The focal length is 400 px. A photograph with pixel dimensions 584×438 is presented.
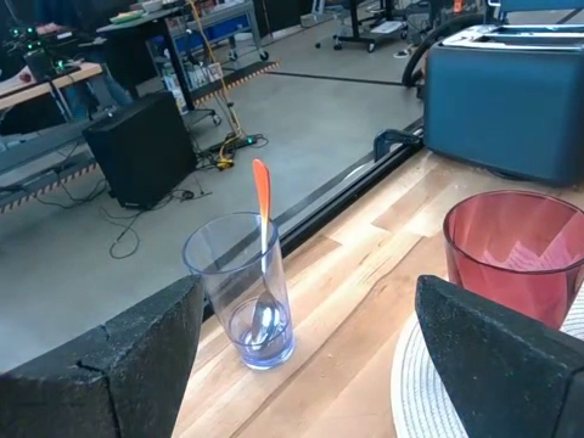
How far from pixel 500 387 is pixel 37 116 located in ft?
11.81

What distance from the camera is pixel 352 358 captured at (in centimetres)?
39.4

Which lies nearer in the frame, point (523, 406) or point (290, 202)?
point (523, 406)

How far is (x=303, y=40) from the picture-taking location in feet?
18.21

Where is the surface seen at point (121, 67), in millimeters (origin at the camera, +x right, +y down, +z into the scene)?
(-1460, -1291, 3291)

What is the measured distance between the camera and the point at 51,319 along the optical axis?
183.5 cm

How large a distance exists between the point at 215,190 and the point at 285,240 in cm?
204.3

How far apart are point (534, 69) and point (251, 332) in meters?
0.46

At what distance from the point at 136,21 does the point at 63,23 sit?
28.71 inches

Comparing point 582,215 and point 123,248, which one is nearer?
point 582,215

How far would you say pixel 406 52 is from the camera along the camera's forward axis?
165.76 inches

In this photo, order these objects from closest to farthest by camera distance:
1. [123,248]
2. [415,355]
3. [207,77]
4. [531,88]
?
[415,355] → [531,88] → [123,248] → [207,77]

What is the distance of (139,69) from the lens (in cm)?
347.3

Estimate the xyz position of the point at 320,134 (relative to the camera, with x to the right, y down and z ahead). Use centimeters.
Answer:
(20.9, -63.3, 297.4)

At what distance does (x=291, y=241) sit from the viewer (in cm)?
54.8

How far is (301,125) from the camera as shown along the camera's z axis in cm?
317.8

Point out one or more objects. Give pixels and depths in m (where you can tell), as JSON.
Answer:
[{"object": "spoon", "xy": [262, 263], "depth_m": 0.326}, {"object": "clear glass", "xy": [245, 292]}]

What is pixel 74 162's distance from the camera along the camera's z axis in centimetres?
302.7
